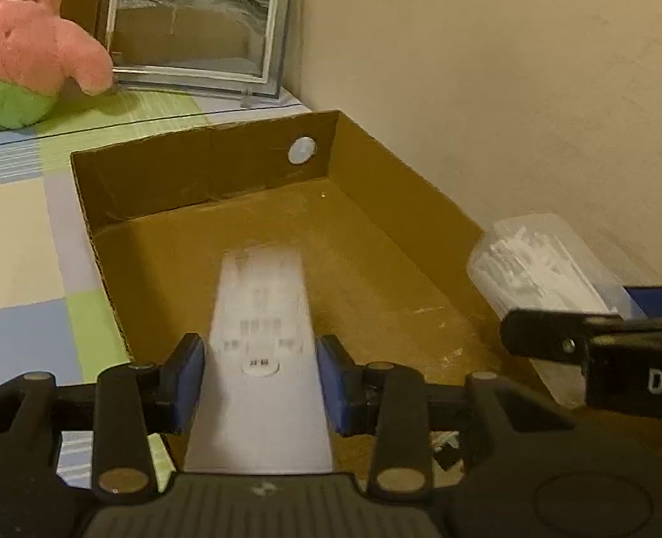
1. which is deeper the pink star plush near column 9, row 36 or the white remote near column 260, row 308
the pink star plush
2. Figure out the depth difference between the spot at pixel column 429, row 122 and the closer spot at pixel column 422, row 287
roughly 0.050 metres
3. Need depth of the open cardboard box near column 211, row 169 from the camera.
roughly 0.333 metres
4. Report the depth value at the spot at pixel column 123, row 65.
roughly 0.456 metres
